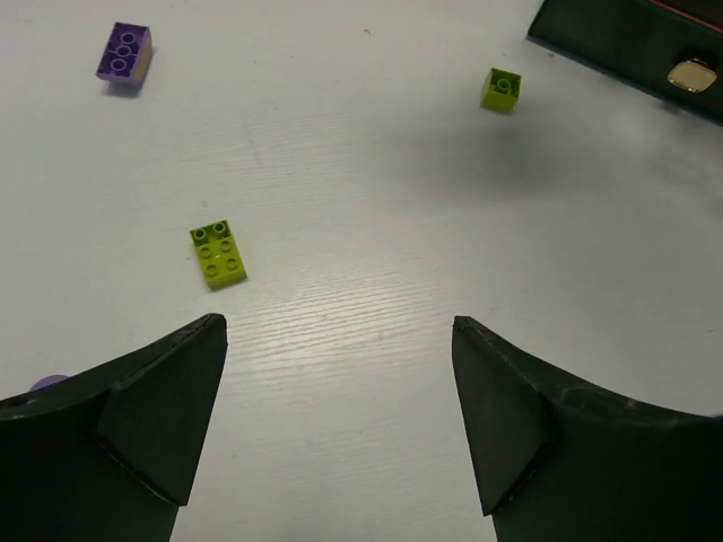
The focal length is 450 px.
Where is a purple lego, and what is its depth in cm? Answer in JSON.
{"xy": [129, 50], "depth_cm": 40.7}
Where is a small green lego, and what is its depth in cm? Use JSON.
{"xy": [219, 259], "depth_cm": 35.2}
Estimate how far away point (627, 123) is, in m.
0.466
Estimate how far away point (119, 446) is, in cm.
8.3
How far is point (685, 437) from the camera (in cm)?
4.5
